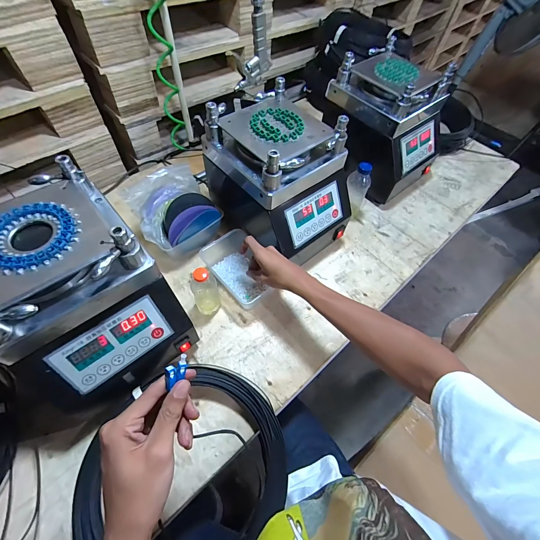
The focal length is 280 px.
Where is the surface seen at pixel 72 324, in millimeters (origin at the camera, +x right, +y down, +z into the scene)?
(-267, 73, 380)

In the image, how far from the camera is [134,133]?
887 millimetres

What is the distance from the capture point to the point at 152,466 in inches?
9.82

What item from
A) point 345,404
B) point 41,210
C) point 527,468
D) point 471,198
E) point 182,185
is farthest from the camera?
point 345,404

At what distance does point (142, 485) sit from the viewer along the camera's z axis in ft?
0.794

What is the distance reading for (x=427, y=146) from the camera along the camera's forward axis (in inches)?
30.88

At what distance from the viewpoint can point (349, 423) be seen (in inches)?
47.96

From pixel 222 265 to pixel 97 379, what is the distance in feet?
1.120

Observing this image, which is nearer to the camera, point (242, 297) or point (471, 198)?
point (242, 297)

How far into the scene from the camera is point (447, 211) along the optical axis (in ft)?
2.824

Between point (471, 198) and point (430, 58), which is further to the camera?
point (430, 58)

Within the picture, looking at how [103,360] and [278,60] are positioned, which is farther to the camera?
[278,60]

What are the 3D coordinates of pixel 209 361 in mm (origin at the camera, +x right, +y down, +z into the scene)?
(-123, 185, 569)

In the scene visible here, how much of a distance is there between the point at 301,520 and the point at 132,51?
3.476 ft

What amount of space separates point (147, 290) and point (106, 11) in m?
0.722

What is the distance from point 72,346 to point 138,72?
0.781 m

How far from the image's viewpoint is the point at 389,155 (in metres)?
0.723

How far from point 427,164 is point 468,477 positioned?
0.843m

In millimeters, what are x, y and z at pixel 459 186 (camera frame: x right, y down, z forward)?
(622, -276, 924)

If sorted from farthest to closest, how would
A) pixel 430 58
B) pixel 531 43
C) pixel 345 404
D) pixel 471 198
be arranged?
pixel 430 58, pixel 531 43, pixel 345 404, pixel 471 198

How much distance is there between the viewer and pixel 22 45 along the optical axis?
0.616 metres

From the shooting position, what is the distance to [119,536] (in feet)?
0.758

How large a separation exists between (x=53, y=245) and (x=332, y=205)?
0.507 metres
